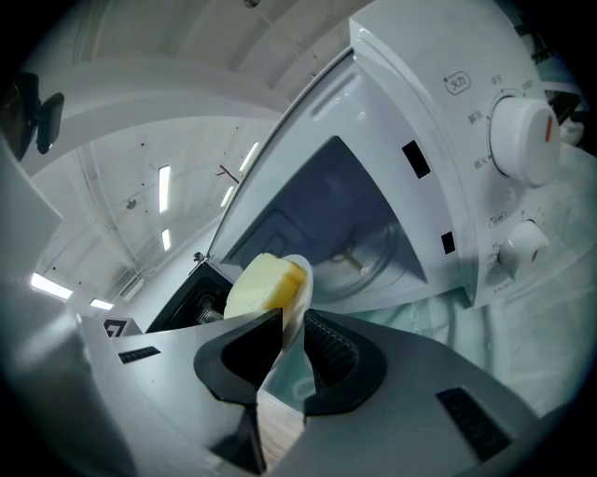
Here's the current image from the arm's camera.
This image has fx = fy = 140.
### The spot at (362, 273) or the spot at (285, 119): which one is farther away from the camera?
The spot at (362, 273)

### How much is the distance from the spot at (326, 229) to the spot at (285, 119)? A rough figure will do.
Approximately 0.36 metres

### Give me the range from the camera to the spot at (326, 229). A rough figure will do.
Approximately 0.42 metres

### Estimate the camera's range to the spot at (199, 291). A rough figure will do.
Approximately 0.22 metres

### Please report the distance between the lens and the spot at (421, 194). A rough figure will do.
Approximately 0.08 metres

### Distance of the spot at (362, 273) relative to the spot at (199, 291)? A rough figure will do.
Approximately 0.29 metres

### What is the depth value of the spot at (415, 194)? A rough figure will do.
Approximately 0.08 metres

